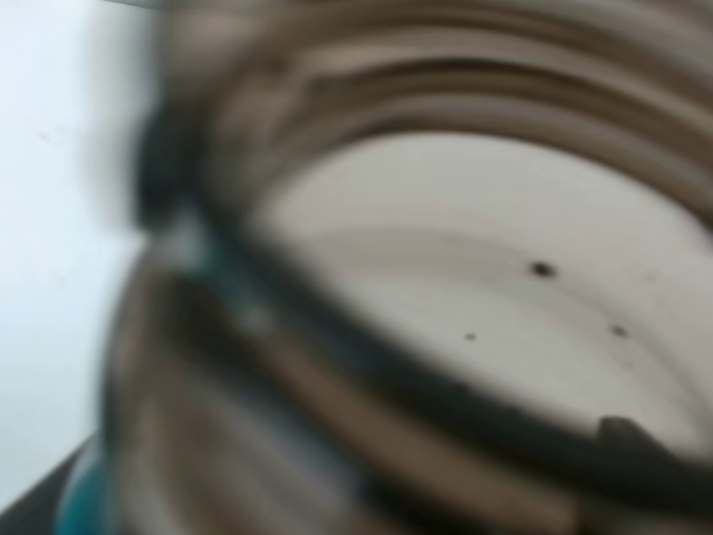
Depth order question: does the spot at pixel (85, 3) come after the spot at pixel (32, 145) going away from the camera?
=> Yes.
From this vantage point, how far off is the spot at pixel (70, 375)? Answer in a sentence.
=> Measured from the camera, the spot at pixel (70, 375) is 274 mm away.
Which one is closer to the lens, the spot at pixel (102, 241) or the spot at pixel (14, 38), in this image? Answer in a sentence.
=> Of the spot at pixel (102, 241) and the spot at pixel (14, 38), nearest the camera position is the spot at pixel (102, 241).
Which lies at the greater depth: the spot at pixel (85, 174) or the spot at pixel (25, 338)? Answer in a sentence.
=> Comparing the spot at pixel (85, 174) with the spot at pixel (25, 338), the object at greater depth is the spot at pixel (85, 174).
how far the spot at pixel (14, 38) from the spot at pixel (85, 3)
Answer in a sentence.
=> A string stretched from the spot at pixel (14, 38) to the spot at pixel (85, 3) would measure 44 mm.
